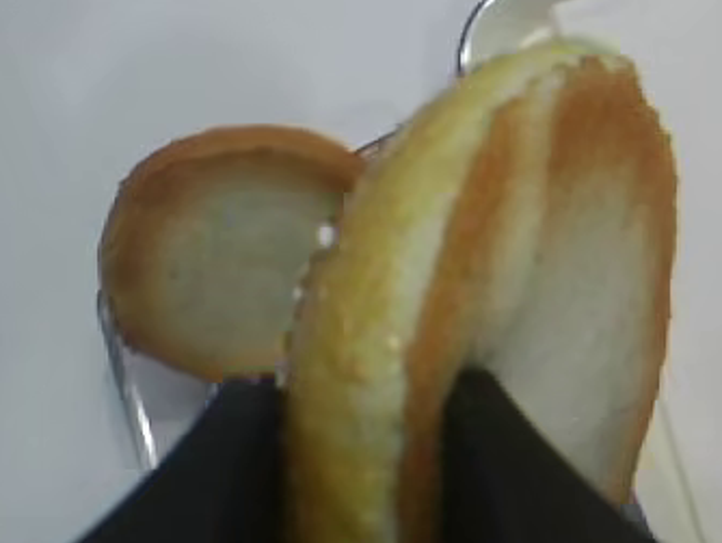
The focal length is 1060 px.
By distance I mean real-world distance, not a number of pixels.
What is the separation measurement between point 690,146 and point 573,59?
0.774 feet

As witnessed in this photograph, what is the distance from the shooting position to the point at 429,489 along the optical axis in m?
0.105

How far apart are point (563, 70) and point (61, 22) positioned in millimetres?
370

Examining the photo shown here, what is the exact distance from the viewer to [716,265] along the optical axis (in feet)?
1.087

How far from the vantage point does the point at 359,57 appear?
39.0 cm

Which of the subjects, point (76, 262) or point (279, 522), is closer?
point (279, 522)

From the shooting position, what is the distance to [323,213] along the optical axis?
12.55 inches

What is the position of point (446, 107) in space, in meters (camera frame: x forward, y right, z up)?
(0.114, 0.009, 0.018)

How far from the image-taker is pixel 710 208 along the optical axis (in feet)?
1.098

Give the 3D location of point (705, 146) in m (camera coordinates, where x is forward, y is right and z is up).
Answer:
(0.338, 0.109, 0.040)

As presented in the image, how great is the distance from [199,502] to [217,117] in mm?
333

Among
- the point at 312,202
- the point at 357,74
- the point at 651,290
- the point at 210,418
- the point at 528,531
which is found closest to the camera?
the point at 528,531

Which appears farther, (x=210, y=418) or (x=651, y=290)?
(x=651, y=290)

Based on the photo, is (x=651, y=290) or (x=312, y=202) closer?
(x=651, y=290)

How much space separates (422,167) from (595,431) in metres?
0.062

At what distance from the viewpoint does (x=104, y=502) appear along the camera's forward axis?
1.309ft

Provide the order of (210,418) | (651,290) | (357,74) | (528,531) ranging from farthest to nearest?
(357,74), (651,290), (210,418), (528,531)

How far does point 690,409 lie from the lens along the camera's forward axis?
0.327m

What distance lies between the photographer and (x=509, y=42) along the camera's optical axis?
358 millimetres

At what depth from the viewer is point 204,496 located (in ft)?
0.291

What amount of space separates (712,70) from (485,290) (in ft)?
0.853

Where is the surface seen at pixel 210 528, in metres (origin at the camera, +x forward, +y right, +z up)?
(0.083, -0.012, -0.020)
